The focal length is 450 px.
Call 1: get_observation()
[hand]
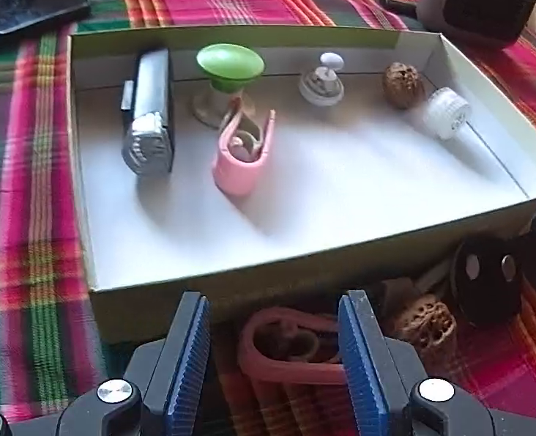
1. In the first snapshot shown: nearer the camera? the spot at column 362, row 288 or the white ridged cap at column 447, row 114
The spot at column 362, row 288
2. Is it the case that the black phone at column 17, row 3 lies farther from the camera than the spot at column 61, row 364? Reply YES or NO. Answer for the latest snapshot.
YES
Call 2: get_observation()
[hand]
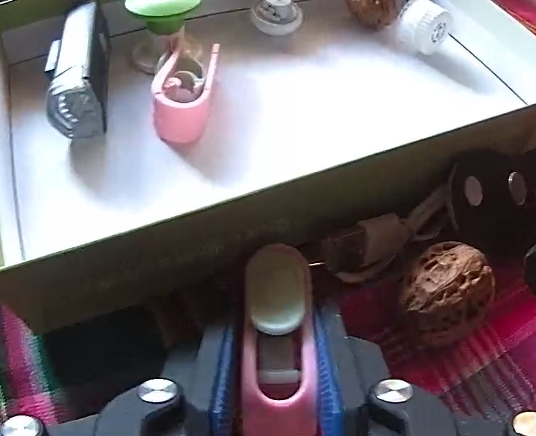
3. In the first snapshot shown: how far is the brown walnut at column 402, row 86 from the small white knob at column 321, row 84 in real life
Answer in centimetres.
Roughly 5.2 cm
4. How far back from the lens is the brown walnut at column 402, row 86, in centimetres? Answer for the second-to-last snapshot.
Roughly 25.1 cm
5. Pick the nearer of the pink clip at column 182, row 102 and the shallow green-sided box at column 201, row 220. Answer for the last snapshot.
The shallow green-sided box
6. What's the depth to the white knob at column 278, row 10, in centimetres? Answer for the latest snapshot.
Roughly 20.0 cm
